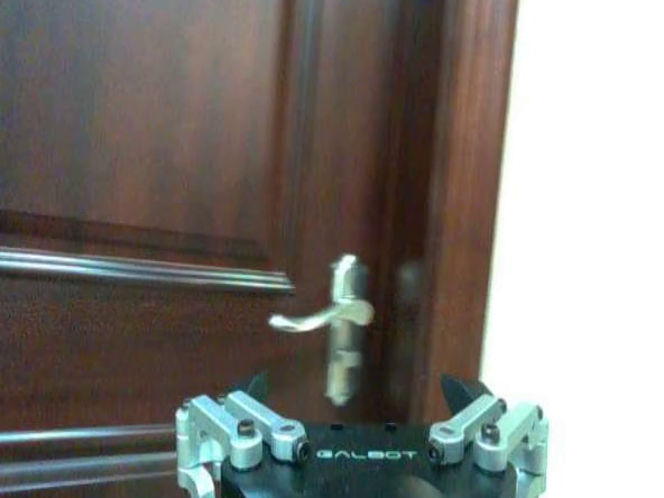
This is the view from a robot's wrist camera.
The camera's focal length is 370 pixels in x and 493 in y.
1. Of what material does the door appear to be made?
The door appears to be made of wood.
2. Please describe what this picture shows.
The picture shows a robotic gripper labelled "GALBOT" in front of a dark reddish-brown panelled door with a silver lever handle, beside a pale wall.
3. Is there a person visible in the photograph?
No, there is no person visible in the photograph.
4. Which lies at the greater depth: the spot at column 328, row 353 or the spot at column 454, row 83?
I think the spot at column 328, row 353.
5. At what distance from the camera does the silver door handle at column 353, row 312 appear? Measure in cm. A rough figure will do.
47cm, roughly.
